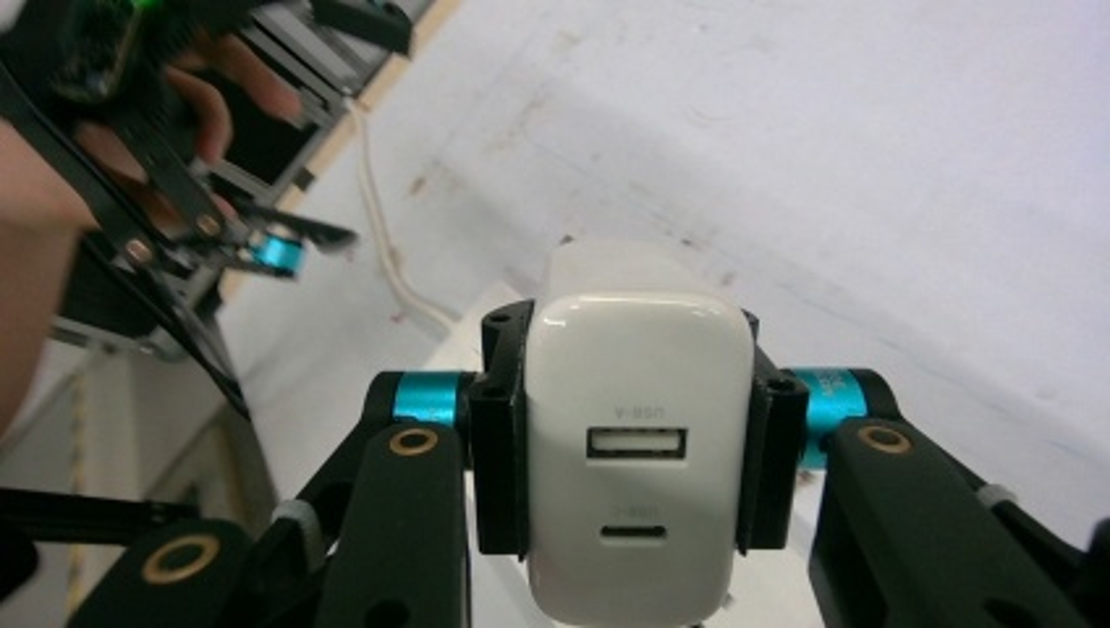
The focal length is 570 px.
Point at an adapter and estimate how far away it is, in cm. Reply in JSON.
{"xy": [642, 346], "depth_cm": 7.6}
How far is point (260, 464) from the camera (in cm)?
157.7
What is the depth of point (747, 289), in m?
0.26
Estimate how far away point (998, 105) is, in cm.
23.2
